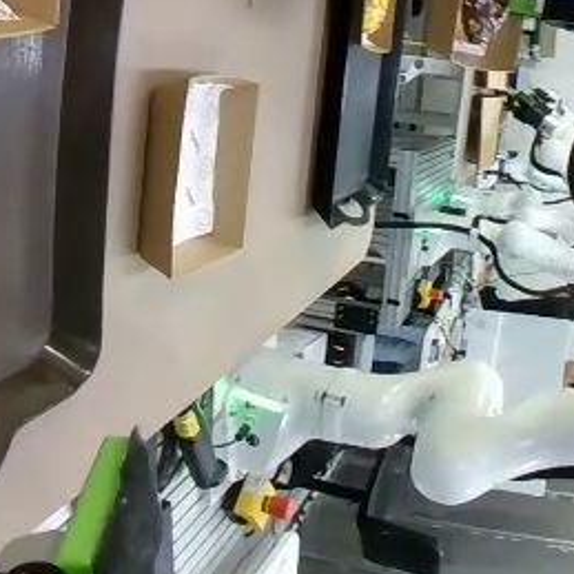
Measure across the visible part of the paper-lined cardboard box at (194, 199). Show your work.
Real size ≈ 15.6 cm
Edge pixels: (188, 272), (206, 74)
Size in the image = √((206 − 188)² + (272 − 74)²) = 199 px
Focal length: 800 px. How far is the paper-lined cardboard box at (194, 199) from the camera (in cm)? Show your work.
Distance = focal length × real size / size in the image = 800 × 15.6 / 199 = 62.7 cm
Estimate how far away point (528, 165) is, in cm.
301.7
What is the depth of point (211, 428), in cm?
105.4
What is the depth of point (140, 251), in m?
0.568
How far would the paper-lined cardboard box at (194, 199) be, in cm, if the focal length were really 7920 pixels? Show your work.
Distance = focal length × real size / size in the image = 7920 × 15.6 / 199 = 620.9 cm
